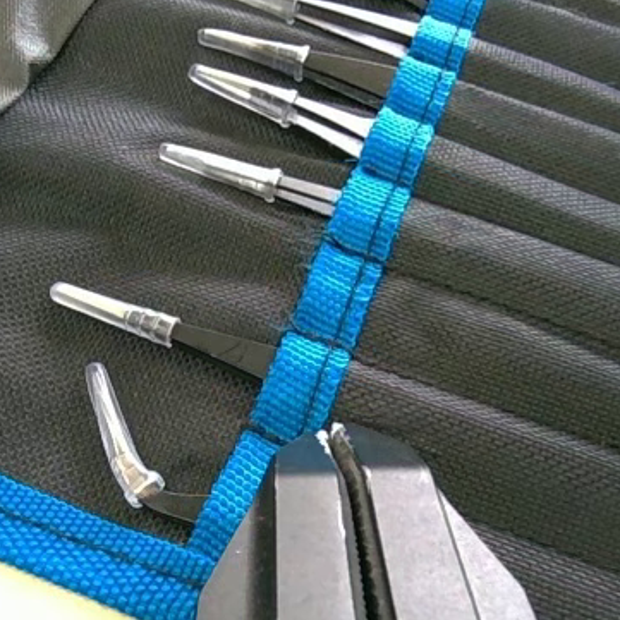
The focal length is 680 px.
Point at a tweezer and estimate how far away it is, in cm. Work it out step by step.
Pixel: (371, 79)
Endpoints: (200, 40), (388, 88)
Apparent size = sqrt((388 - 200)^2 + (88 - 40)^2) = 194 px
Physical size ≈ 4.1 cm
Distance from the camera = focal length * physical size / apparent size = 680 * 4.1 / 194 = 14.4 cm
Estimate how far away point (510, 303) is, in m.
0.120
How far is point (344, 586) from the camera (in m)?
0.062
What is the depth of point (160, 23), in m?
0.144
